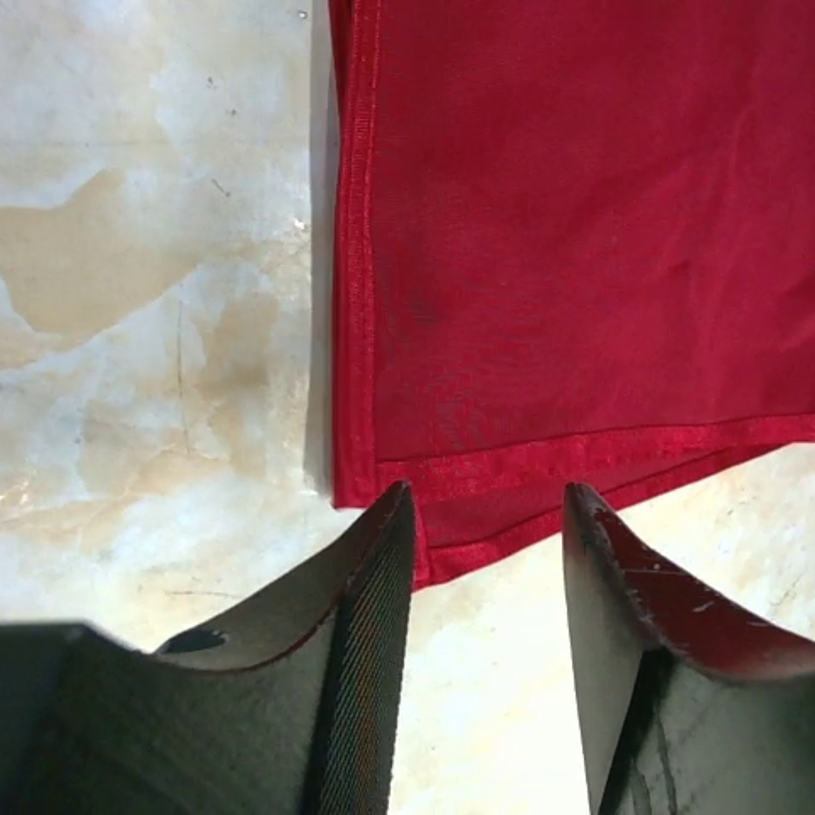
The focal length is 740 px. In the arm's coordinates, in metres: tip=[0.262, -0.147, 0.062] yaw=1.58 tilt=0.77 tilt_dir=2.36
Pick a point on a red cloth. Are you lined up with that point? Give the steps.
Red cloth: at (634, 168)
Going straight down, the gripper lands at: (377, 425)
Gap right in the image ≈ 0.082 m
Gap up in the image ≈ 0.061 m
Image right, in the arm's axes = (cos(yaw), sin(yaw)) = (cos(1.58), sin(1.58)) = (-0.009, 1.000)
Image up, in the arm's axes = (-sin(yaw), cos(yaw)) = (-1.000, -0.009)
Move = gap right × image right + gap up × image up = 0.082 × (-0.009, 1.000) + 0.061 × (-1.000, -0.009) = (-0.062, 0.081) m
Goal = tip + move = (0.262, -0.147) + (-0.062, 0.081) = (0.200, -0.066) m
Distance to move = √((-0.062)² + 0.081²) = 0.102 m
Lined up (within 0.02 m)? 0.102 ≥ 0.02, so no
